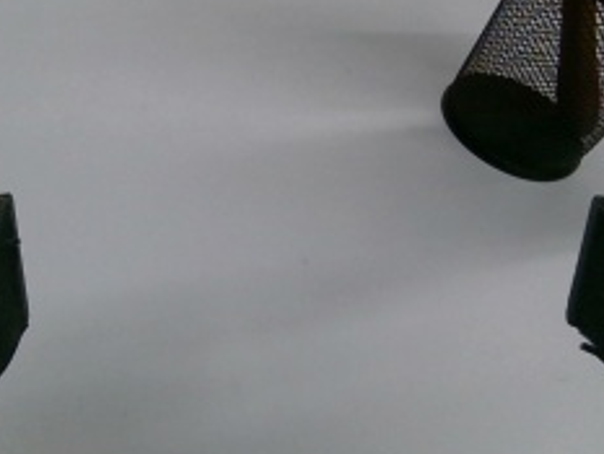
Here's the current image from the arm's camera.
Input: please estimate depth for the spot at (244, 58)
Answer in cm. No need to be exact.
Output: Judging by eye, the spot at (244, 58) is 30 cm from the camera.
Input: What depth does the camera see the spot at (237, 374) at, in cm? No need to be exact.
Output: Judging by eye, the spot at (237, 374) is 19 cm from the camera.
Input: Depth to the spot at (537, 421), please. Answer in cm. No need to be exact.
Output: In camera coordinates, the spot at (537, 421) has a depth of 22 cm.
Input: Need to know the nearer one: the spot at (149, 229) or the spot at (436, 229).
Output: Out of the spot at (149, 229) and the spot at (436, 229), closest to the camera is the spot at (149, 229).
